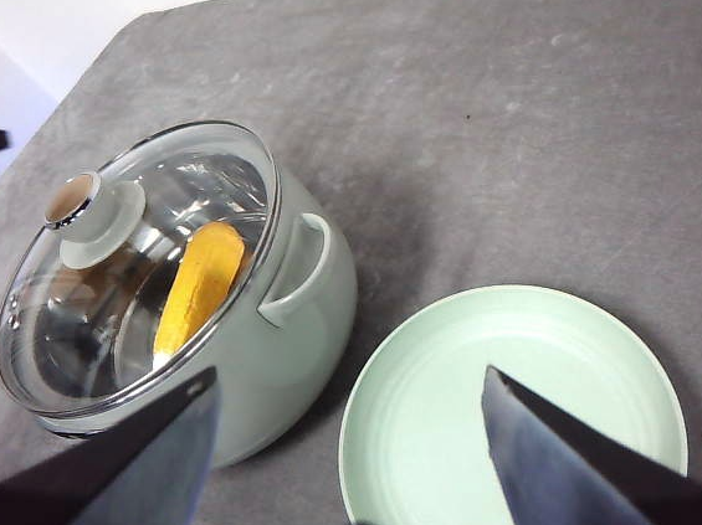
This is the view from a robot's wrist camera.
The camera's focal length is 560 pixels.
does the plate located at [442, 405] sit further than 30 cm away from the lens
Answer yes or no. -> yes
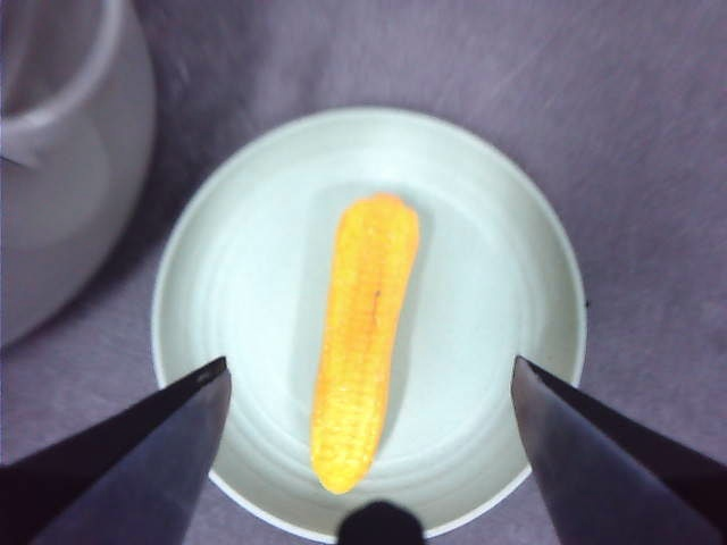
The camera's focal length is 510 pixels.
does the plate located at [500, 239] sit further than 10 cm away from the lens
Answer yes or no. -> yes
